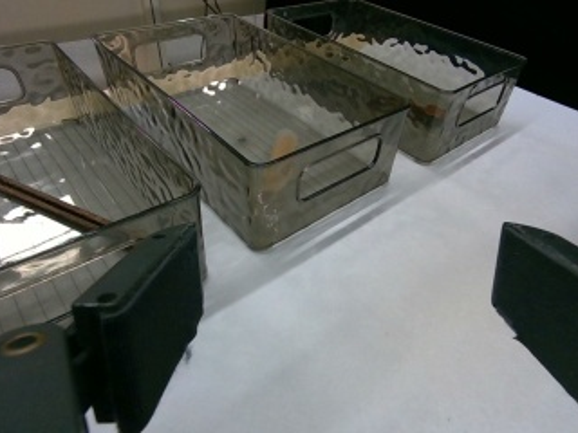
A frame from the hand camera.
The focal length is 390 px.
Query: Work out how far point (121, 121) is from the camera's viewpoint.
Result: Roughly 0.280 m
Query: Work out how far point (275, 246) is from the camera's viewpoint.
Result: Roughly 0.287 m
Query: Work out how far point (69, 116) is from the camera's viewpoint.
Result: Roughly 0.394 m
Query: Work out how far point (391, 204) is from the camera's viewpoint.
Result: Roughly 0.328 m
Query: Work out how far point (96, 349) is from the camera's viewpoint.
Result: Roughly 0.066 m
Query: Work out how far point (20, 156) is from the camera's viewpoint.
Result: Roughly 0.350 m
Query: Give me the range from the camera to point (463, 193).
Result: Roughly 0.344 m
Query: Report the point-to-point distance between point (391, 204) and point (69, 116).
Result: Roughly 0.320 m
